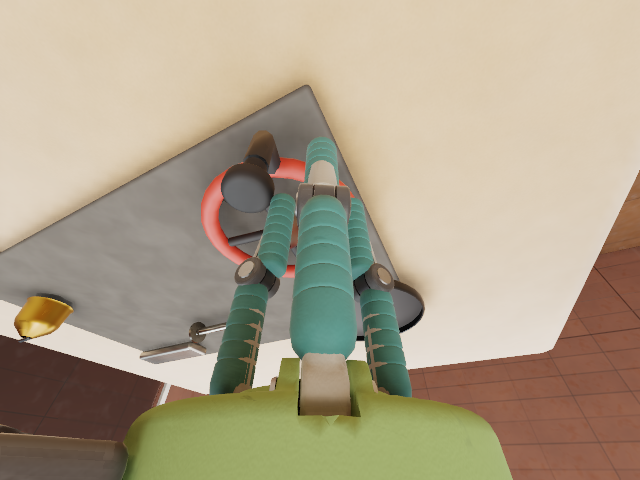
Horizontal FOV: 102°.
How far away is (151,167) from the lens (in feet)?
0.832

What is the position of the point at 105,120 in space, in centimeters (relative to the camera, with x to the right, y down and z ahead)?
(-18.3, -10.2, 22.0)

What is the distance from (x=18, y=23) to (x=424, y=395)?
2.557m

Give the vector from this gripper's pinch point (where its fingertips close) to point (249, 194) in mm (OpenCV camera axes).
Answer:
(-37, -5, 7)

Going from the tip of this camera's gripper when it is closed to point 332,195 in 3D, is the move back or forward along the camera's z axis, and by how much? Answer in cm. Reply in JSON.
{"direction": "back", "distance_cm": 5.3}

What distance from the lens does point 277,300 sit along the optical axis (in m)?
0.414

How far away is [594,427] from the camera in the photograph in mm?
1583

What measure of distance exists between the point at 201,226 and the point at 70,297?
310 mm

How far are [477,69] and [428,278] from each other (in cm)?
27.7

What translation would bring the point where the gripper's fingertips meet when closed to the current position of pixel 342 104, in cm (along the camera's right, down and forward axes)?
(1.9, -9.1, 7.9)

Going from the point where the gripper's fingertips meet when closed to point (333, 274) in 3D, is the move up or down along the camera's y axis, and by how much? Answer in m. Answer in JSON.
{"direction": "down", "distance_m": 0.026}

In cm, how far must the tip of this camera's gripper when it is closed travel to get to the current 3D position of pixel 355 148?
13.0

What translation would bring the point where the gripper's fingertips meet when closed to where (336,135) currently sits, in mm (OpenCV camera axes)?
(15, -73, 98)

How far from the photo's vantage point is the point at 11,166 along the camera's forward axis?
25.4 cm

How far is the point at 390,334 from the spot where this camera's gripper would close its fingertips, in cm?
6.9

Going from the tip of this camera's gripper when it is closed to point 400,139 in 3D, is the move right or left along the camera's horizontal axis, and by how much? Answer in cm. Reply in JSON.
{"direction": "right", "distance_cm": 7.3}

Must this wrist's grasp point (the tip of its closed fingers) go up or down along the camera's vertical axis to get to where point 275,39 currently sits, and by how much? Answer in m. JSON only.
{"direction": "up", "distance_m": 0.119}

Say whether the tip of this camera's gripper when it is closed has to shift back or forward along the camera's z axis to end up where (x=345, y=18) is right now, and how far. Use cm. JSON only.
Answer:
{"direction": "forward", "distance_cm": 4.0}

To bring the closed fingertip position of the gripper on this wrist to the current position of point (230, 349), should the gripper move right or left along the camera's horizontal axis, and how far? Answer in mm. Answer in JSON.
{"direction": "left", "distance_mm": 30}

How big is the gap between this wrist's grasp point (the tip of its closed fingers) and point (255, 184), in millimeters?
34
